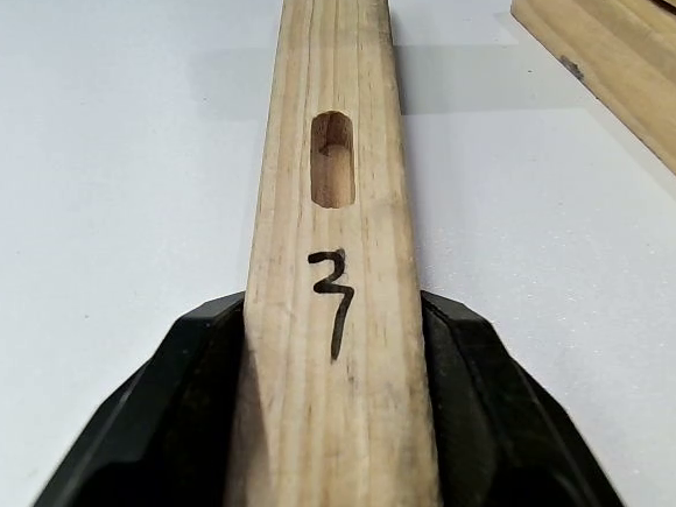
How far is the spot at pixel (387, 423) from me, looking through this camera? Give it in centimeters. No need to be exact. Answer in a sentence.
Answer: The z-distance from the camera to the spot at pixel (387, 423) is 6 centimeters.
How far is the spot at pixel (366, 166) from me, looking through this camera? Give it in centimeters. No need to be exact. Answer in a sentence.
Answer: The z-distance from the camera to the spot at pixel (366, 166) is 10 centimeters.
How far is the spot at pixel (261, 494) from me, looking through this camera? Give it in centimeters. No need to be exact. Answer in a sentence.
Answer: The z-distance from the camera to the spot at pixel (261, 494) is 6 centimeters.
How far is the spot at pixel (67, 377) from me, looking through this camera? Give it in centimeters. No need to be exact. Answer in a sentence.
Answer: The z-distance from the camera to the spot at pixel (67, 377) is 9 centimeters.
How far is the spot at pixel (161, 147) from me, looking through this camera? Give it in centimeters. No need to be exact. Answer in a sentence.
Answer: The z-distance from the camera to the spot at pixel (161, 147) is 13 centimeters.
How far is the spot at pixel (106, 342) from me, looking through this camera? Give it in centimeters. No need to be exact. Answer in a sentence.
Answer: The z-distance from the camera to the spot at pixel (106, 342) is 10 centimeters.
